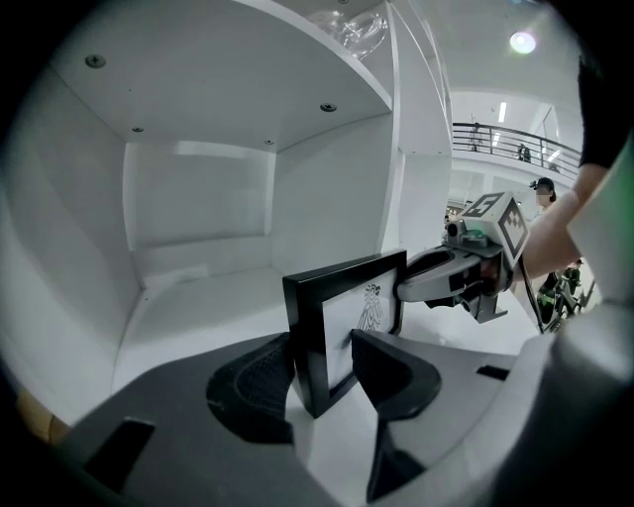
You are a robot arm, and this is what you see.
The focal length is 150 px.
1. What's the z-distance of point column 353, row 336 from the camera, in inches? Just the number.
4
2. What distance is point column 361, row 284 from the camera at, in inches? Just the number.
4
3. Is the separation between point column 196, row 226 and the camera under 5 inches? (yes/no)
No
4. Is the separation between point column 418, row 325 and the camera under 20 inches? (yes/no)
Yes
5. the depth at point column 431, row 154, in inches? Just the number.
22
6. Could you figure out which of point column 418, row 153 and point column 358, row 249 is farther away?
point column 418, row 153
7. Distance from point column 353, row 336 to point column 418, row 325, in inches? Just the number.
7
